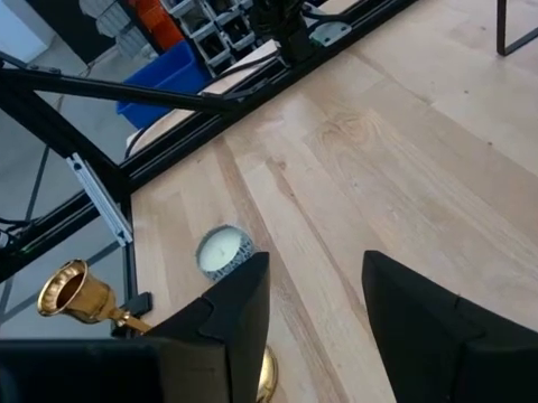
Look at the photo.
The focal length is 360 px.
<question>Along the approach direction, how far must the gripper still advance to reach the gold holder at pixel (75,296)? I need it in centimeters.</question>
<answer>I'd say 6 centimeters.</answer>
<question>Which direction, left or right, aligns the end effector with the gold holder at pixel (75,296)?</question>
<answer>The answer is left.</answer>
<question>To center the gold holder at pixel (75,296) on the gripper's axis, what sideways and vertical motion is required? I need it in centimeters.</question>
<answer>The gripper should go 12 centimeters to the left and 6 centimeters down.</answer>
